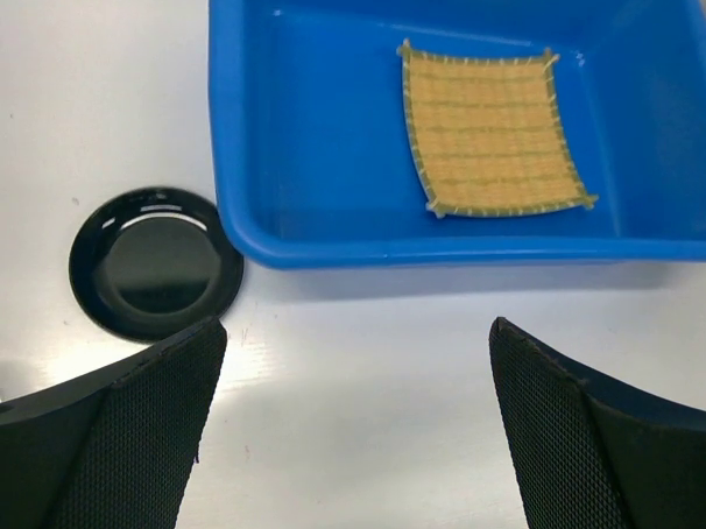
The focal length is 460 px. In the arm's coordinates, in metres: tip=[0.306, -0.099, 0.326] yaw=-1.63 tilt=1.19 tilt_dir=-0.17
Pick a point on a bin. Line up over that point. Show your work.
Bin: at (465, 252)
Spot straight below the gripper: (280, 380)
Offset right in the image ~ 0.124 m
Offset up in the image ~ 0.090 m
Image right, in the arm's axes = (cos(yaw), sin(yaw)) = (cos(-1.63), sin(-1.63)) = (-0.059, -0.998)
Image up, in the arm's axes = (-sin(yaw), cos(yaw)) = (0.998, -0.059)
Move = offset right * image right + offset up * image up = 0.124 * (-0.059, -0.998) + 0.090 * (0.998, -0.059) = (0.083, -0.129) m
Target = tip + move = (0.306, -0.099) + (0.083, -0.129) = (0.389, -0.228) m
Length of the move = sqrt(0.083**2 + (-0.129)**2) = 0.153 m
Already lined up (within 0.02 m)? 0.153 >= 0.02, so no
